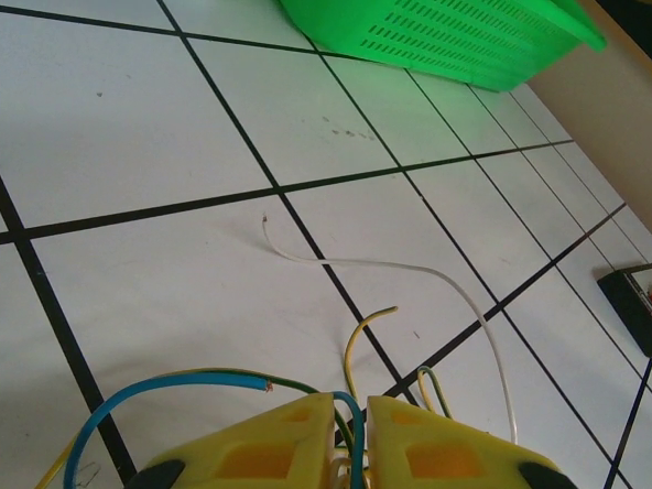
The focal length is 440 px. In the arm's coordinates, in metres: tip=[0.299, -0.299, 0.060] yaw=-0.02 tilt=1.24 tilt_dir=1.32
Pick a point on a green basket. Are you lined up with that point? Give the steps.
Green basket: pixel (490, 40)
Where the gripper would land if it went straight down: (250, 470)
Offset right in the image: about 0.127 m
Offset up in the image: about 0.320 m
Image right, in the arm's axes = (cos(yaw), sin(yaw)) = (cos(-0.02), sin(-0.02)) = (1.000, -0.020)
Image up, in the arm's axes = (-sin(yaw), cos(yaw)) = (0.020, 1.000)
Move = offset right * image right + offset up * image up = 0.127 * (1.000, -0.020) + 0.320 * (0.020, 1.000) = (0.133, 0.317) m
Goal = tip + move = (0.299, -0.299) + (0.133, 0.317) = (0.432, 0.018) m
Length of the move = sqrt(0.133^2 + 0.317^2) = 0.344 m
Lined up (within 0.02 m)? 0.344 >= 0.02, so no
